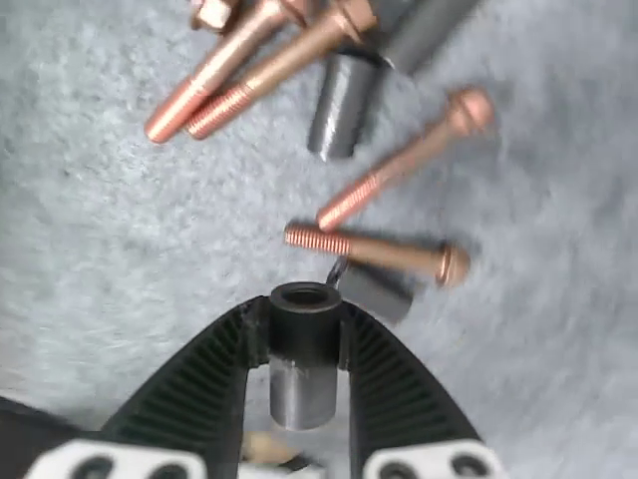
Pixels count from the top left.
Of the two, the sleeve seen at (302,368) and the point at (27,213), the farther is the point at (27,213).
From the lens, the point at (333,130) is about 15.5cm away.
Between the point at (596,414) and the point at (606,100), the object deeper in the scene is the point at (596,414).
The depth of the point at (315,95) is 16.1cm.
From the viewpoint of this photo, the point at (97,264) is 19.8cm away.
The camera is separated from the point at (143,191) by 18.0cm.
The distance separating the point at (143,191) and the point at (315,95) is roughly 7.8cm.
